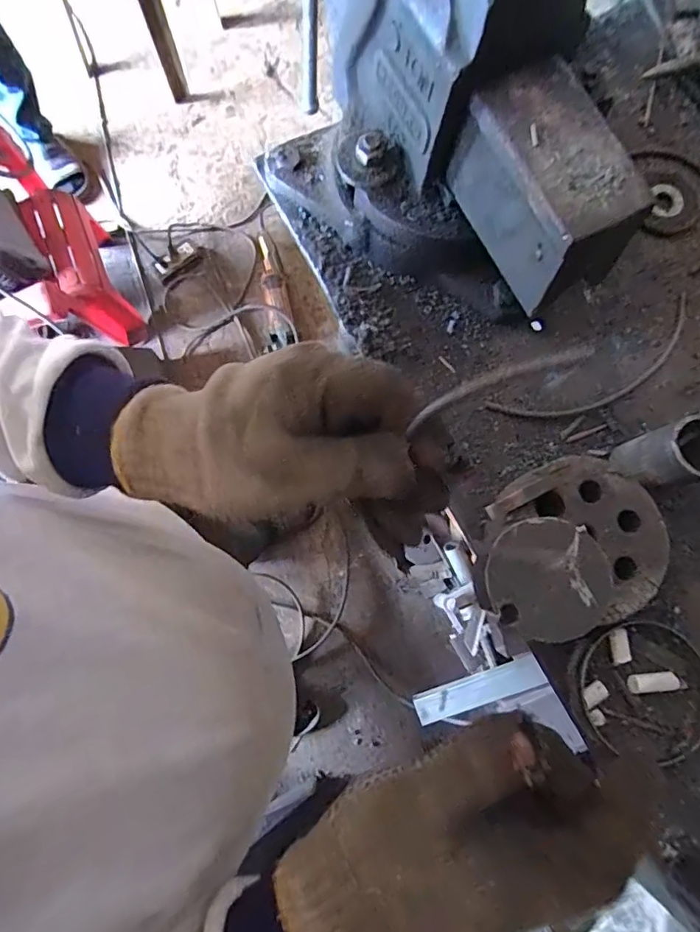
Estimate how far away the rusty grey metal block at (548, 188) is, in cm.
31.8
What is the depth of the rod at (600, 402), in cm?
40.3
